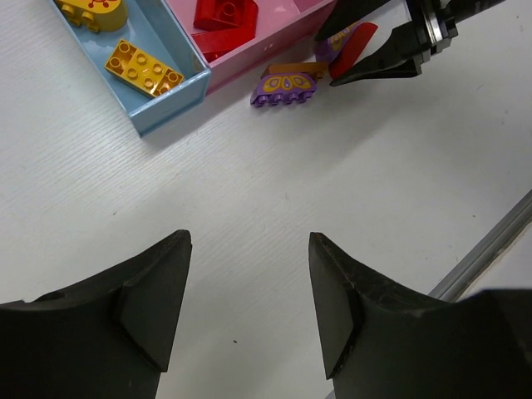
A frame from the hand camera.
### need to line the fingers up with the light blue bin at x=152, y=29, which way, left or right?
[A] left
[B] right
[A] left

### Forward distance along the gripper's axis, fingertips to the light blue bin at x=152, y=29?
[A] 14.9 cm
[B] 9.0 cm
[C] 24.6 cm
[C] 24.6 cm

